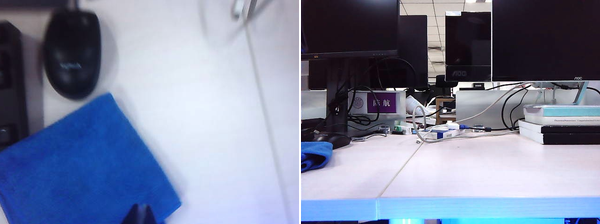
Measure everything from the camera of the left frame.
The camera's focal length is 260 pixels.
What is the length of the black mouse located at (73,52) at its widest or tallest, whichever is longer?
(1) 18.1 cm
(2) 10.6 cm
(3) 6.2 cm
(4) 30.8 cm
(2) 10.6 cm
